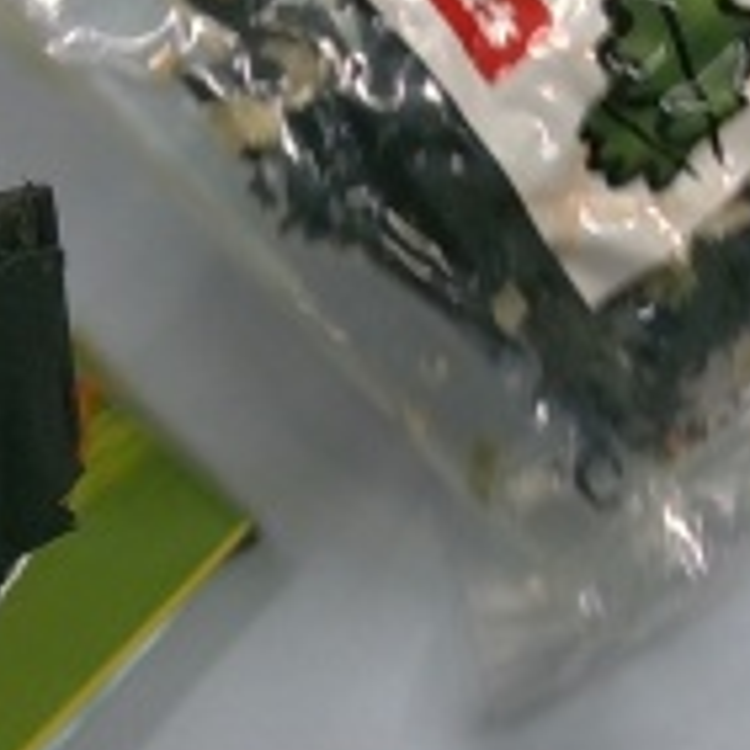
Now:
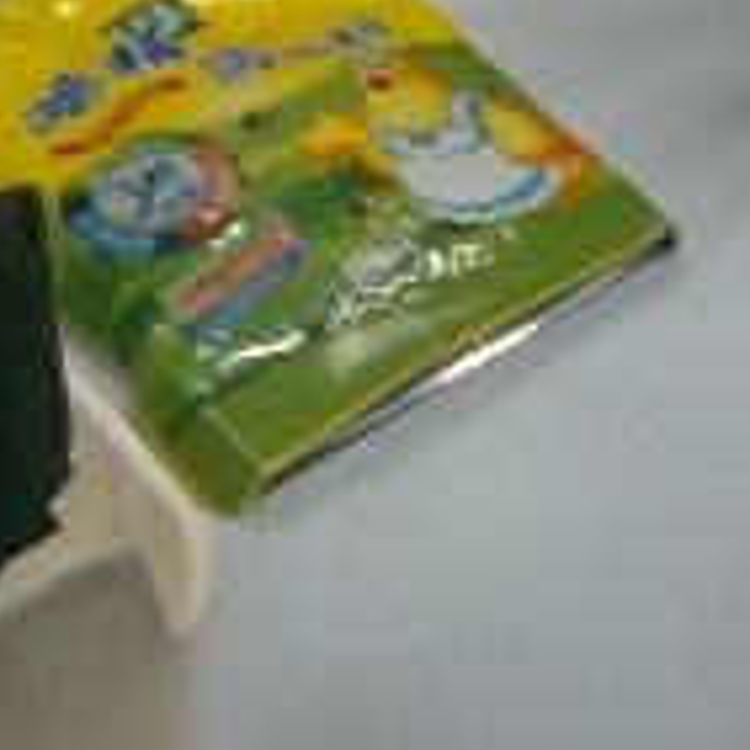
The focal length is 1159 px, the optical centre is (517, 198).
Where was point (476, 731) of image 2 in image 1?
out of view
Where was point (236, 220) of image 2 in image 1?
out of view
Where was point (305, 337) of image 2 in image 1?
out of view
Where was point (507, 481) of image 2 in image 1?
out of view
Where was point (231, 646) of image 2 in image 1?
out of view
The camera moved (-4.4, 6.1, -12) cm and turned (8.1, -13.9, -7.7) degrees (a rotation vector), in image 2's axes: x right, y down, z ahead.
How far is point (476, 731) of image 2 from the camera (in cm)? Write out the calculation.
Same point in image 1: out of view, so can't triangulate
Depth by eye ≈ 20.2 cm
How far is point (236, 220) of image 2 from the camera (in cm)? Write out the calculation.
Same point in image 1: out of view, so can't triangulate
Depth by eye ≈ 26.7 cm
